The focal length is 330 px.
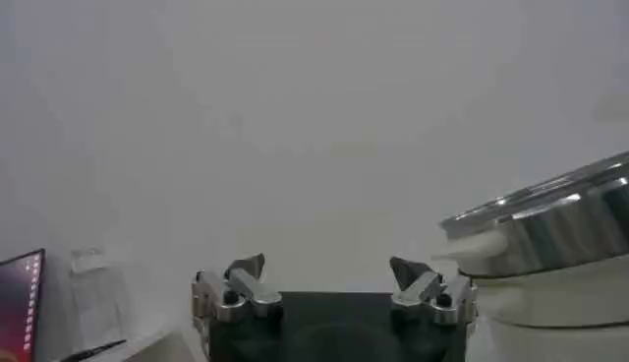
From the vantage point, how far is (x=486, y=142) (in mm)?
751

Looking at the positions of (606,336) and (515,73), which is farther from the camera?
(515,73)

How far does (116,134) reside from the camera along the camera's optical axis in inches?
28.11

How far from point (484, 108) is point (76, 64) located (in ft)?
3.110

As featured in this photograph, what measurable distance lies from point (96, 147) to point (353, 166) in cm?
57.0

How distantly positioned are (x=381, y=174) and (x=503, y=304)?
38.9 cm

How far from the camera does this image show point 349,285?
0.683 m

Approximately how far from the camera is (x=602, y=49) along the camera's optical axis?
0.796 meters

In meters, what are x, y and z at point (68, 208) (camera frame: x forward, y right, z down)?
(0.710, -0.539, 0.059)

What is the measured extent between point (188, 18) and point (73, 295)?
0.636 meters

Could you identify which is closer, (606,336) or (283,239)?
(606,336)

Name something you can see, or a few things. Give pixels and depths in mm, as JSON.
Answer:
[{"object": "steamer", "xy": [550, 246], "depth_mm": 322}]

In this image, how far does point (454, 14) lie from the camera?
2.560ft

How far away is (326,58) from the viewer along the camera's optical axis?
28.89 inches

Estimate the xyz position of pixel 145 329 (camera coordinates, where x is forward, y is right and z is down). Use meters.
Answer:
(0.670, -0.347, 0.307)

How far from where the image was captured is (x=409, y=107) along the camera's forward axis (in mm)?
740

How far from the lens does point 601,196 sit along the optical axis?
301 mm

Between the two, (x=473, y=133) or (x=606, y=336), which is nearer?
(x=606, y=336)
